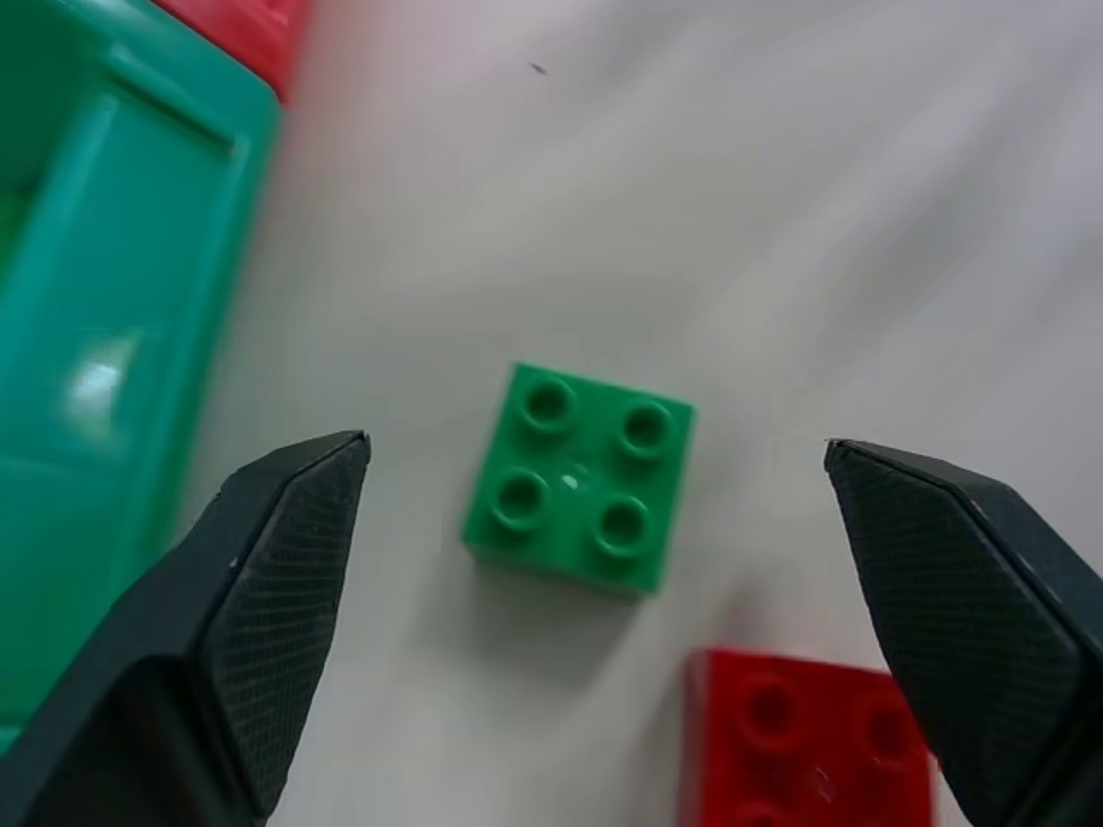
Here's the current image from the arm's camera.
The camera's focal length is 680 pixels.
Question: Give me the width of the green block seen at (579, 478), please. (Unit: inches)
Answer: Probably around 1.3 inches.

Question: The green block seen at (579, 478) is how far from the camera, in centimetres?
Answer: It's about 11.3 centimetres away.

